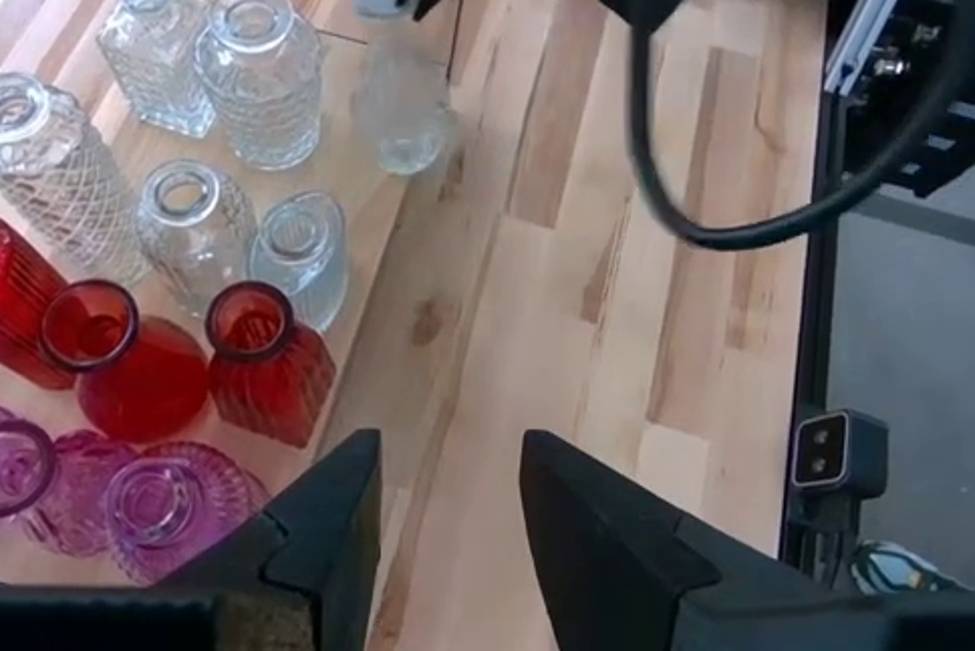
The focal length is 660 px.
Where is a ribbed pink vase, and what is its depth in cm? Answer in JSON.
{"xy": [184, 494], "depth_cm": 24.3}
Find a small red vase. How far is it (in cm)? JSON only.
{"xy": [135, 357], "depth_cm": 30.0}
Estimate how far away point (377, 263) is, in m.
0.410
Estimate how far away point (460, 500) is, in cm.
40.6
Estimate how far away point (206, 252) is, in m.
0.319
